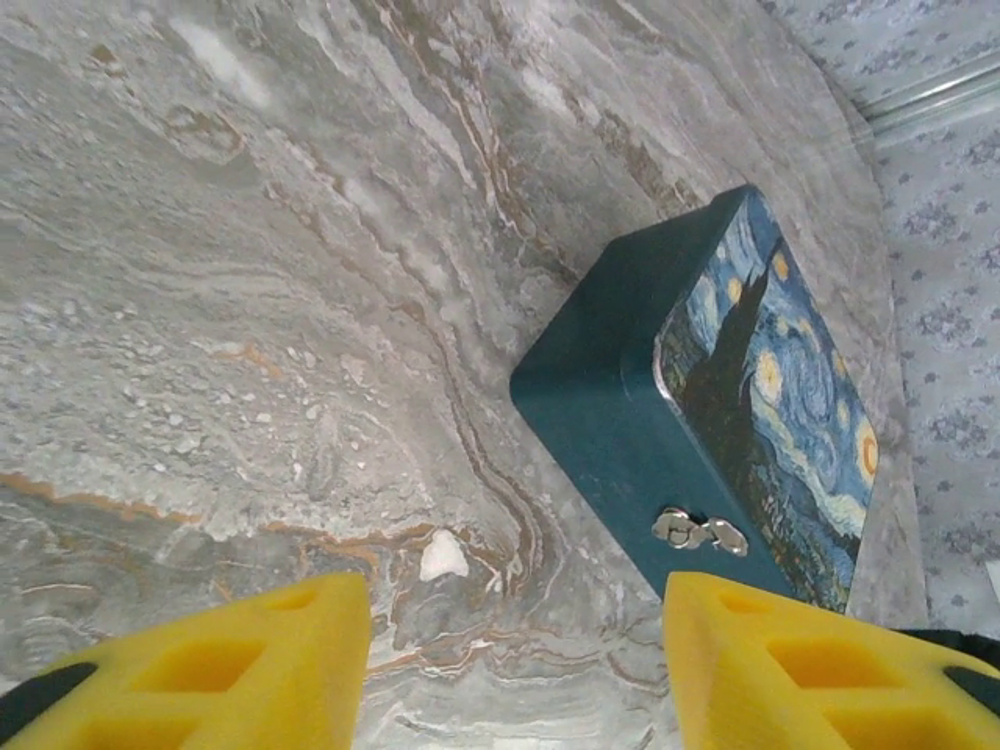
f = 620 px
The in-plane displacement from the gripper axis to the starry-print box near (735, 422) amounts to 8.2 cm right and 4.3 cm down.
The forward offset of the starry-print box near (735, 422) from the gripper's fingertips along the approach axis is 13.1 cm.
